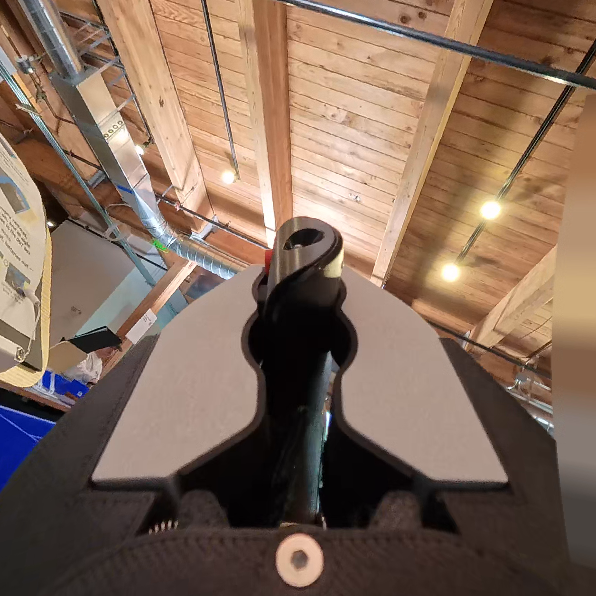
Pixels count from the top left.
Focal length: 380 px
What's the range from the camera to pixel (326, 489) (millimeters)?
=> Looking through the camera, pixel (326, 489) is about 124 mm away.
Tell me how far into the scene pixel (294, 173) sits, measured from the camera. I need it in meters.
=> The camera sees pixel (294, 173) at a depth of 3.799 m.
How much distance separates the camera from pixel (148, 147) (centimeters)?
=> Pixel (148, 147) is at a depth of 467.2 cm.
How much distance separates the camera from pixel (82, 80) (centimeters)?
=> Relative to the camera, pixel (82, 80) sits at a depth of 305.0 cm.
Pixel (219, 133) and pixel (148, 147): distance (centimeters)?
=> The vector from pixel (219, 133) to pixel (148, 147) has a length of 128.1 cm.
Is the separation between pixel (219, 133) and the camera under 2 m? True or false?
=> False.
